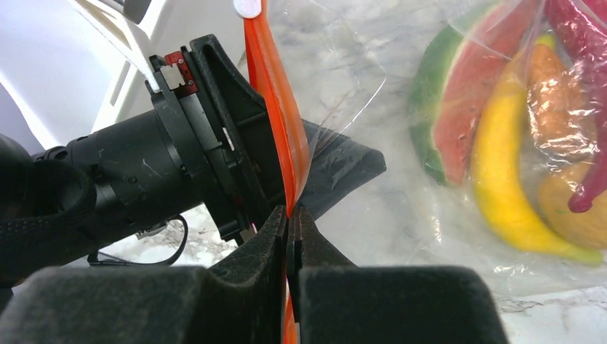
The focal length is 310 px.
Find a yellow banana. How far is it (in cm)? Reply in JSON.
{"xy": [517, 225], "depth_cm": 24.0}
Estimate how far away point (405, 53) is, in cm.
28.0
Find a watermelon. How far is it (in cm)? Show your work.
Position in the image: (464, 60)
Opposite edges: (421, 62), (490, 92)
Size in the image = √((490 - 421)² + (92 - 62)²) = 75 px
Physical size ≈ 6.1 cm
Depth = focal length × physical size / size in the image = 310 × 6.1 / 75 = 25.2 cm
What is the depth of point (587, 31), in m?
0.207
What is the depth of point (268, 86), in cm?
13.3
